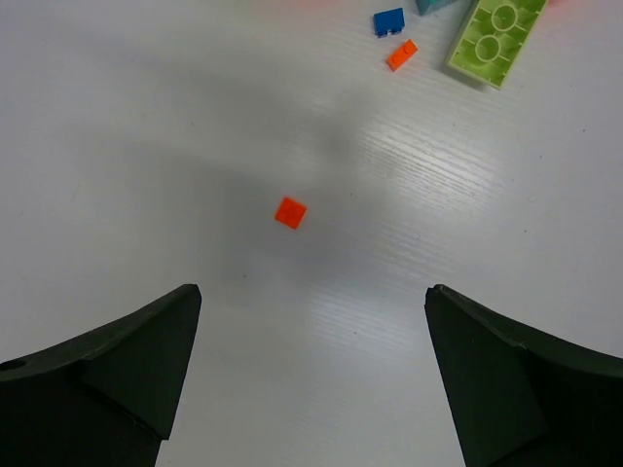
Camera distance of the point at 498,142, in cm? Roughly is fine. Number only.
23
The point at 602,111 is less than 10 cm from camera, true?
No.
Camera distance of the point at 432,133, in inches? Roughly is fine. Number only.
9
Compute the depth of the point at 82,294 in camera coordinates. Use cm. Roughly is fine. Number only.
27
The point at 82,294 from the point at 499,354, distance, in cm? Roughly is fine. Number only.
28
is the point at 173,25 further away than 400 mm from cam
No.
